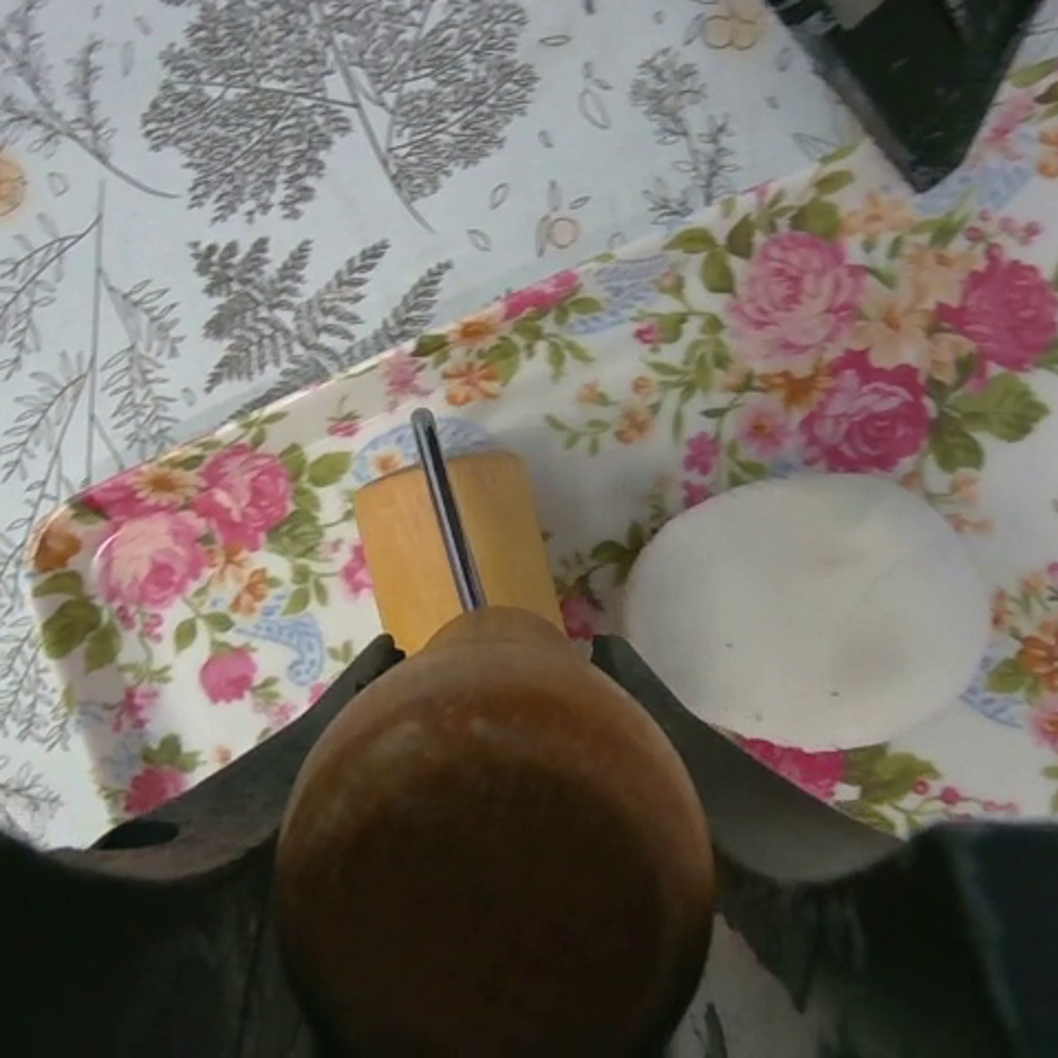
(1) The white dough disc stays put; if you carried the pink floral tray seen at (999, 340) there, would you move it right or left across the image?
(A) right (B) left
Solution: B
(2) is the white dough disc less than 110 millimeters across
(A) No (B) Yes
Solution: B
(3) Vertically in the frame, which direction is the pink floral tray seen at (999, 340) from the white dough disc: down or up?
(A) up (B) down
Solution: A
